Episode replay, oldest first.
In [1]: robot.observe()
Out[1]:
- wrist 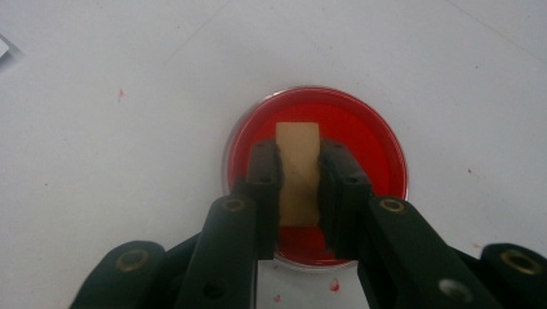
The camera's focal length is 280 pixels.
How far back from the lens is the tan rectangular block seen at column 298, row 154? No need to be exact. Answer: The depth is 95 mm.
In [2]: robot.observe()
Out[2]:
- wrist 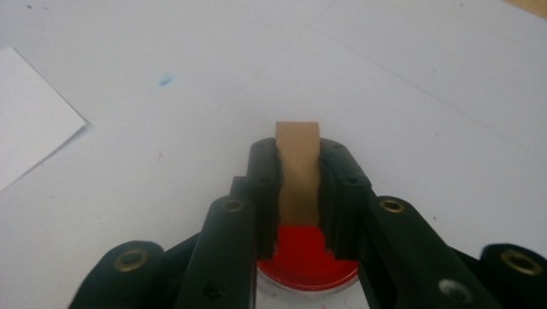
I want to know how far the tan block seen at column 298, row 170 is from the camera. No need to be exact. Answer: Depth: 101 mm.
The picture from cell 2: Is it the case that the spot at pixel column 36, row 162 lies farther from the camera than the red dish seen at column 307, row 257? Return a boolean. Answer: true
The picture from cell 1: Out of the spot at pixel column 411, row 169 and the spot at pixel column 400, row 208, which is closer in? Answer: The spot at pixel column 400, row 208 is closer to the camera.
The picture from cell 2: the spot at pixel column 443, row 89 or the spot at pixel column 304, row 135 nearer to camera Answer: The spot at pixel column 304, row 135, it seems.
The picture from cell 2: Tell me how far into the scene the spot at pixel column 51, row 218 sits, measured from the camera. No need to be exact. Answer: It's about 157 mm away.
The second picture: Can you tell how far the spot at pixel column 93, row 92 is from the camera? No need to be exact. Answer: Around 194 mm.
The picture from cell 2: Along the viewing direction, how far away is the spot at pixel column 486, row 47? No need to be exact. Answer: Roughly 235 mm from the viewpoint.
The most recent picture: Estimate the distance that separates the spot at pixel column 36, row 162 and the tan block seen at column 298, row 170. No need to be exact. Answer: Straight line: 168 mm.
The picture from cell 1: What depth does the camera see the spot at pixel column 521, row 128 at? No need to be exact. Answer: It's about 147 mm away.
